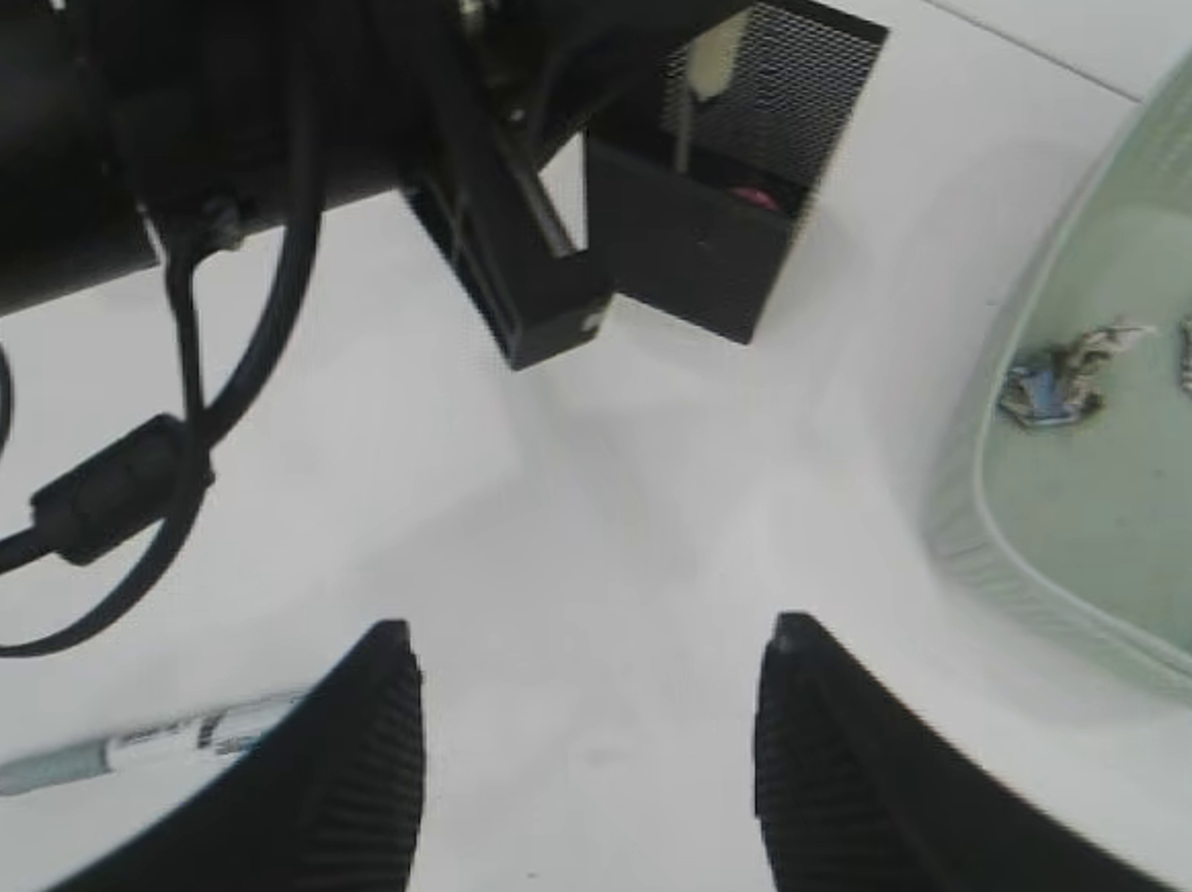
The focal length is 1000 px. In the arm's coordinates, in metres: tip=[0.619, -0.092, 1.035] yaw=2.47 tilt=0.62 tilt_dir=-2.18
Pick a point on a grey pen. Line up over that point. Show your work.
Grey pen: pixel (230, 731)
Where the gripper would land: (601, 636)
Error right in the image ≈ -0.131 m
Error up in the image ≈ -0.031 m
Image right, in the arm's axes = (cos(yaw), sin(yaw)) = (cos(2.47), sin(2.47)) = (-0.783, 0.622)
Image up, in the arm's axes = (-sin(yaw), cos(yaw)) = (-0.622, -0.783)
Move = error right × image right + error up × image up = -0.131 × (-0.783, 0.622) + (-0.031) × (-0.622, -0.783) = (0.122, -0.057) m
Goal = tip + move = (0.619, -0.092) + (0.122, -0.057) = (0.741, -0.149) m
Length of the move = √(0.122² + (-0.057)²) = 0.135 m
Lined up already (within 0.02 m)? 0.135 ≥ 0.02, so no
